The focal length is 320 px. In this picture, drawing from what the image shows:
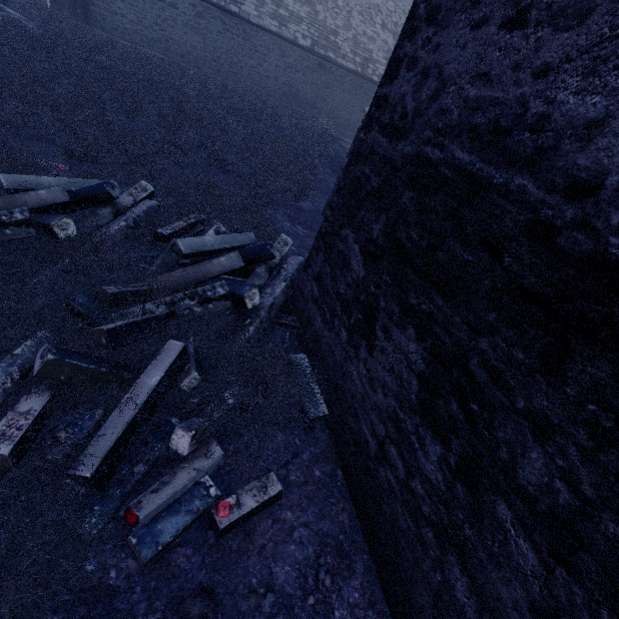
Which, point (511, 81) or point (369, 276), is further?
point (369, 276)

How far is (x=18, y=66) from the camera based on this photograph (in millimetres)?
6743

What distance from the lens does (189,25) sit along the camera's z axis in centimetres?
1614

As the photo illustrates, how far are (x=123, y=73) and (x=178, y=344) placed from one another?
10409mm

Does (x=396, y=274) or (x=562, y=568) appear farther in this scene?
(x=396, y=274)

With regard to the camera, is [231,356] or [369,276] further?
[231,356]

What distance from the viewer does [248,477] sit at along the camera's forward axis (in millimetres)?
2490

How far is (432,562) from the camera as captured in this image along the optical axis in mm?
1857

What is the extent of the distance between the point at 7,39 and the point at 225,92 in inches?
232

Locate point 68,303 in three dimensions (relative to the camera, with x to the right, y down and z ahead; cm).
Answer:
(-188, -4, 251)

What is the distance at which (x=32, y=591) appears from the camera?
1585 millimetres

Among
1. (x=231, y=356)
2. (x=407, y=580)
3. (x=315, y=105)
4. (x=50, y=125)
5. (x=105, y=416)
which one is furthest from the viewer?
(x=315, y=105)

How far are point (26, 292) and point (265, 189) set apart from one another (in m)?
4.95

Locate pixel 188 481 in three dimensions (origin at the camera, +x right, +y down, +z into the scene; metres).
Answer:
(-0.84, 1.20, 2.22)

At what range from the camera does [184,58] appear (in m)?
16.9

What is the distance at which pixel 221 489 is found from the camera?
2.36 metres

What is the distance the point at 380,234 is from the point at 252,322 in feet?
5.39

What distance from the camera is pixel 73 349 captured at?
239 centimetres

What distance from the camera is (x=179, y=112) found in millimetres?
8035

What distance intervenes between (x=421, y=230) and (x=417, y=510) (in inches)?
70.2

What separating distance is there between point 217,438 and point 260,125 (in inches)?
410

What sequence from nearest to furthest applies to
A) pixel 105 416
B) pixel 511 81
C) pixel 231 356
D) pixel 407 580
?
1. pixel 511 81
2. pixel 407 580
3. pixel 105 416
4. pixel 231 356

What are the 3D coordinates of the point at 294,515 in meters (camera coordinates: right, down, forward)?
(-0.11, 1.56, 2.40)
